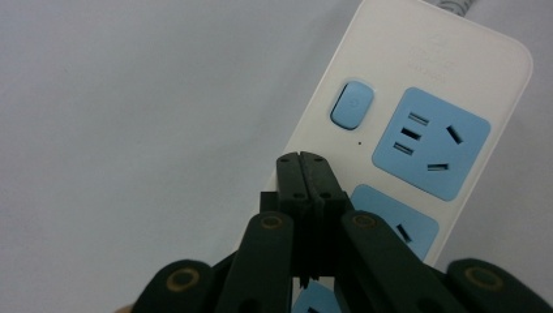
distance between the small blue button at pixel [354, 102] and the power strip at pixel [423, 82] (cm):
3
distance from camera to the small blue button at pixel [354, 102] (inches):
4
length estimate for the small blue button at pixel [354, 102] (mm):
19
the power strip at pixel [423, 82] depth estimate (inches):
4
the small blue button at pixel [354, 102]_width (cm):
1
